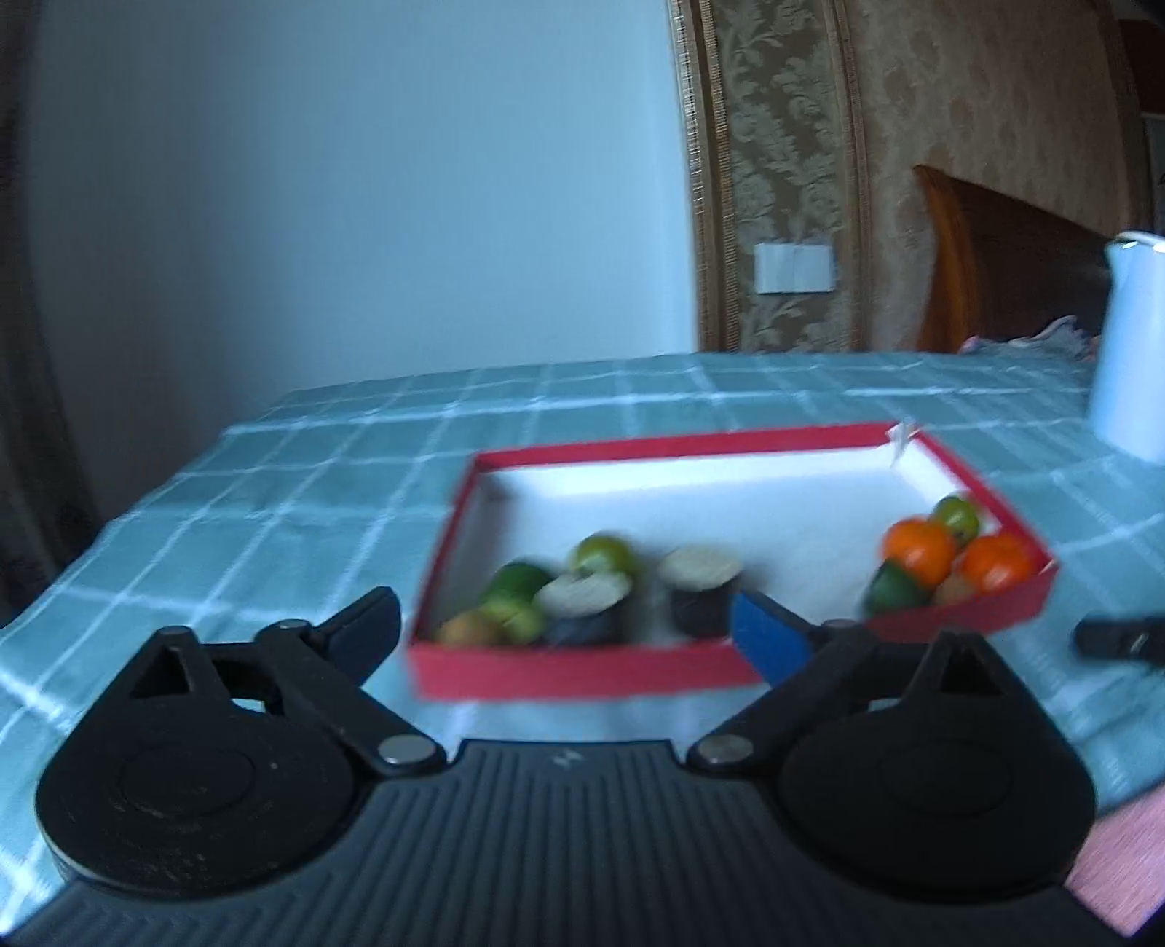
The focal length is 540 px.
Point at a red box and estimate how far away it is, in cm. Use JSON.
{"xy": [807, 501], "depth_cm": 32.9}
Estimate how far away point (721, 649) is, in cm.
18.6
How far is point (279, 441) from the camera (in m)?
0.53
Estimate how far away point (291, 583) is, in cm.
29.5
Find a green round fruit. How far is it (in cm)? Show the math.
Location: (601, 553)
Endpoints: (572, 550), (637, 558)
Size in pixels = √((637 - 572)² + (558 - 550)²) = 65 px
Real size ≈ 3.2 cm
Depth = focal length · real size / size in pixels = 540 · 3.2 / 65 = 26.6 cm
